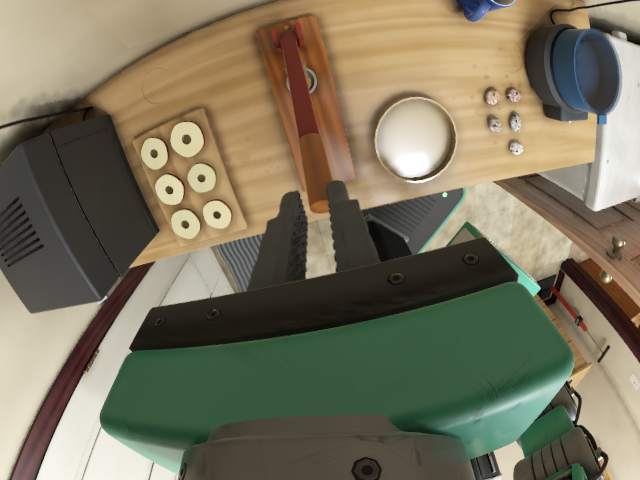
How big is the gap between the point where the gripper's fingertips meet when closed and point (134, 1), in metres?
0.316

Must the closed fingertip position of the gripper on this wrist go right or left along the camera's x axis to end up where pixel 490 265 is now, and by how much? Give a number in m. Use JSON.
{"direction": "right", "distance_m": 0.045}

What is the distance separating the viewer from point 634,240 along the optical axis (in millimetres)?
558

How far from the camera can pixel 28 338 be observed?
400 mm

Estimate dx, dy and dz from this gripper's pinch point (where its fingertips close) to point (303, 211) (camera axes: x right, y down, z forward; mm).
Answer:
(-8, 7, -8)

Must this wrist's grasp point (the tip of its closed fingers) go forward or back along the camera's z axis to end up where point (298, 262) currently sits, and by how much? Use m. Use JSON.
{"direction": "back", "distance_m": 0.055}

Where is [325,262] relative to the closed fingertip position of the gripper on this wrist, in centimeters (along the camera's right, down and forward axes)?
(3.4, 15.6, 146.5)

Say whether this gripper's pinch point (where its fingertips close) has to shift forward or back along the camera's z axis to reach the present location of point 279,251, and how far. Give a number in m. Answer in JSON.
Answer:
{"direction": "back", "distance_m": 0.068}

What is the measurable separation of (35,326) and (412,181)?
95.0 centimetres

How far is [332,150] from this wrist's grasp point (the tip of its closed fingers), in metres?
0.312

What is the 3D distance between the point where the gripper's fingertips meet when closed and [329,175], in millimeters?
55

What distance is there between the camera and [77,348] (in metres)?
0.543

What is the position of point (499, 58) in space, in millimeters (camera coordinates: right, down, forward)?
(341, -345, 383)

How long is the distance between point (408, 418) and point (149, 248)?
2.233 feet

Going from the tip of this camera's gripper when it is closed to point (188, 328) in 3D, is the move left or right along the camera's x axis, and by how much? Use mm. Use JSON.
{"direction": "left", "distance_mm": 35}

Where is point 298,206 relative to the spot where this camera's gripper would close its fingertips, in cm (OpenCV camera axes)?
(-1.0, 0.5, -2.1)

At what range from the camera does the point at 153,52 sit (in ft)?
1.220

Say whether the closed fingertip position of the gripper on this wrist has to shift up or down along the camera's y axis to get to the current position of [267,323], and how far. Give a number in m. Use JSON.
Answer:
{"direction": "down", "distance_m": 0.045}

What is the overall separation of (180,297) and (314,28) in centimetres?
117.8

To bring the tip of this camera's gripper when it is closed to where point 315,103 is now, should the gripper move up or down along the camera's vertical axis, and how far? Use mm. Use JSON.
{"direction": "up", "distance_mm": 198}
